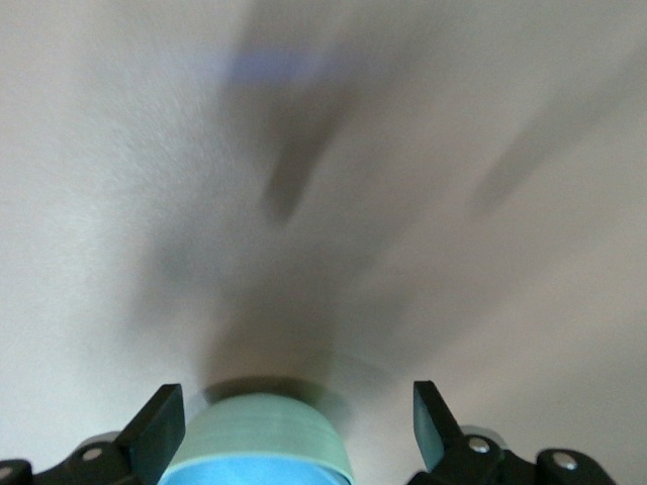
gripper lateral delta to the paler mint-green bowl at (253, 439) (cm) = 3.2 left
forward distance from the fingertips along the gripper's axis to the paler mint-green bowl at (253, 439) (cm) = 6.4
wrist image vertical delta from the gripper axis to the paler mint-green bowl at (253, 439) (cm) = 6.5 down
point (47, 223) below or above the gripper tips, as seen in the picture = above
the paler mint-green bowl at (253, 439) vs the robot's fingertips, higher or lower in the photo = lower
